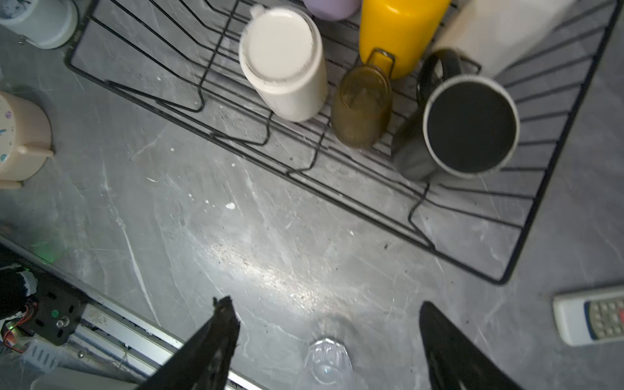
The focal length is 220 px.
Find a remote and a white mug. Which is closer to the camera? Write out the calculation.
Remote: pixel (573, 305), depth ≈ 26.9 cm
White mug: pixel (280, 47), depth ≈ 20.6 cm
Depths: 20.6 < 26.9
Answer: white mug
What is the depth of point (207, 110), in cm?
32.2
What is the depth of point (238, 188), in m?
0.315
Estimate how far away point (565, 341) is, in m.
0.281
